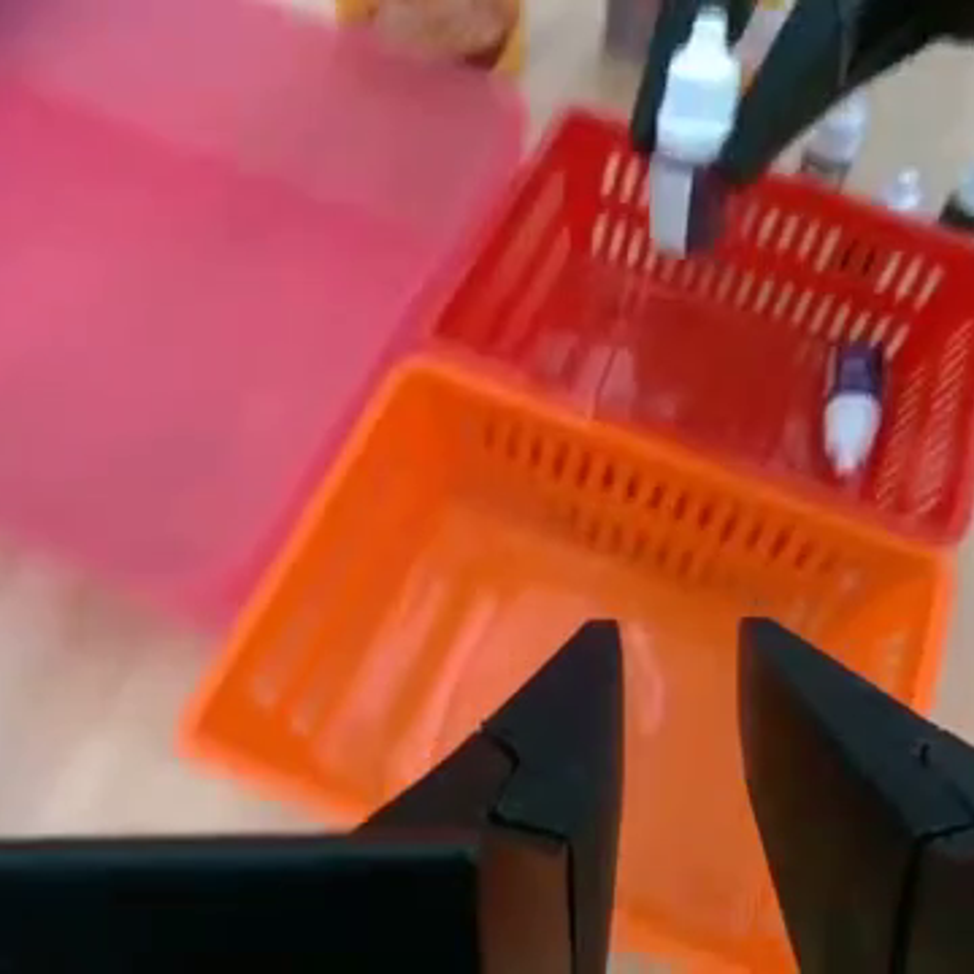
**Question:** Tell me the gap between the fingertips and the orange basket near (x=534, y=585). Report lengths in cm.
**Answer:** 15.3

**Question:** how far left right up down to get on the red basket near (x=723, y=342)
Report lengths in cm.
**Answer:** right: 3.5, up: 0.1

**Question:** what is distance of the red basket near (x=723, y=342) to the camera
Report lengths in cm.
**Answer:** 30.9

